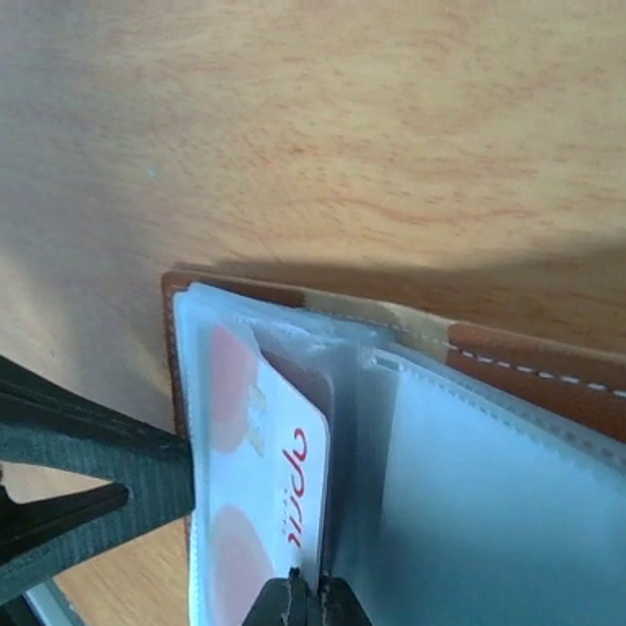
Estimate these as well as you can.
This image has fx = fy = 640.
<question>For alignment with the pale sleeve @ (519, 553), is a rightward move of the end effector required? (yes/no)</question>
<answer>Yes</answer>
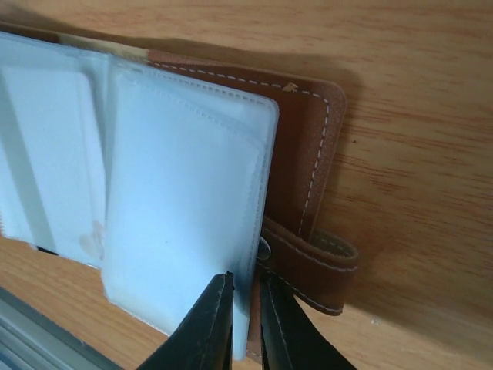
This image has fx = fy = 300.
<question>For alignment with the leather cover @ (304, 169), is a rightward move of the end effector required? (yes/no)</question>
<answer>Yes</answer>
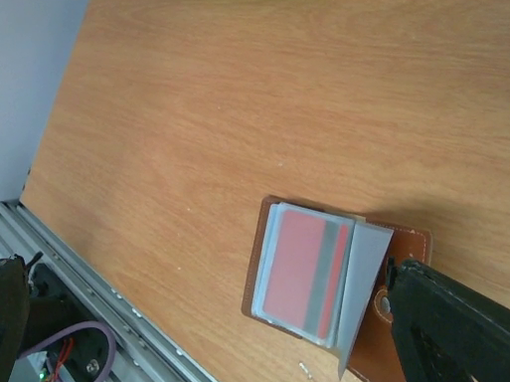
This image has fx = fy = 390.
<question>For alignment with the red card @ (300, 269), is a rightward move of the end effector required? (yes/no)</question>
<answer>Yes</answer>
